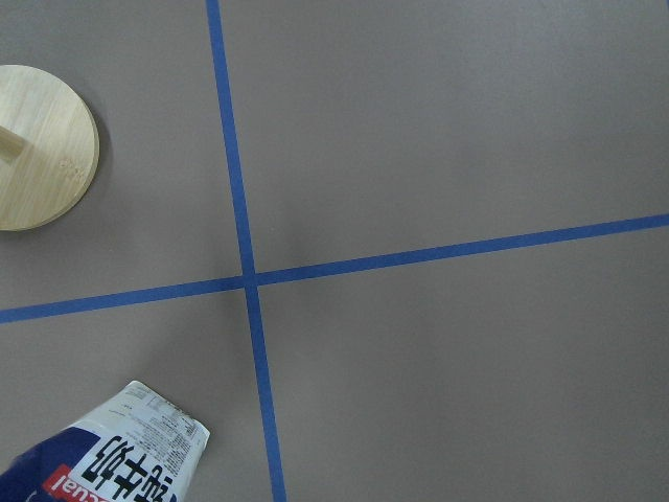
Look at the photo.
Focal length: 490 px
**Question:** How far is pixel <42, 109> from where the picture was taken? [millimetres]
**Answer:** 367 millimetres

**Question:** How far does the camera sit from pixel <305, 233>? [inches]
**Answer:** 15.3 inches

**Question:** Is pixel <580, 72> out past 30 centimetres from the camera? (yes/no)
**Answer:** Yes

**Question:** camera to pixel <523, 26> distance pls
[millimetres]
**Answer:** 413 millimetres

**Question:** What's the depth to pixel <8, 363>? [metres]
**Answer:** 0.365 metres

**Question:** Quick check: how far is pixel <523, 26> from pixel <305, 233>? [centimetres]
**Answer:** 25.7 centimetres

